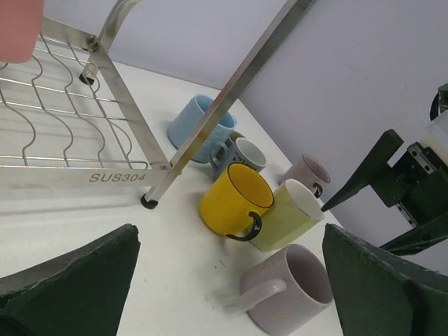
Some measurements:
Measured horizontally, which side edge of the photo is a shorter distance from the pale green cup: left or right?

right

If the gripper ignored the item closer to the image's top edge, which of the pink mug at pixel 9,23 or the lilac ceramic mug at pixel 286,290 would it pick?

the lilac ceramic mug

After the pale green cup and the pink mug at pixel 9,23 trade places, the pink mug at pixel 9,23 ends up on which side of where it started in the image, right or left?

right

After img = np.fliplr(img), which side of the yellow mug at pixel 235,202 is the pink mug at pixel 9,23 on, left or right?

right

Sorting by position in the frame with the highest in the image listed first, which of the yellow mug at pixel 235,202 or the lilac ceramic mug at pixel 286,290 comes first?

the yellow mug

